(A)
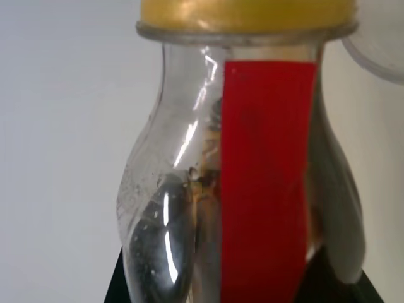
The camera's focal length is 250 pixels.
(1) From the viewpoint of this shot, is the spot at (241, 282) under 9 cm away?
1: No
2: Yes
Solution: 2: Yes
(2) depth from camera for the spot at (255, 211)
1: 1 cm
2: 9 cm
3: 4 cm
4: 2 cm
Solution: 2: 9 cm
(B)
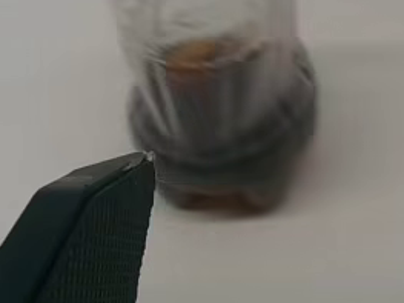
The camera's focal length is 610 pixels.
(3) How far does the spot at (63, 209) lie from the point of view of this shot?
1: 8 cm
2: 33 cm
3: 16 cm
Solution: 1: 8 cm
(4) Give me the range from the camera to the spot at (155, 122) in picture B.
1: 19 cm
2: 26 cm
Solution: 1: 19 cm
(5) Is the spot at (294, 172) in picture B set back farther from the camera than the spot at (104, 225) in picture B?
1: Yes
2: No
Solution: 1: Yes
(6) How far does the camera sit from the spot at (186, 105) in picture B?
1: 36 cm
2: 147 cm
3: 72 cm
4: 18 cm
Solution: 4: 18 cm
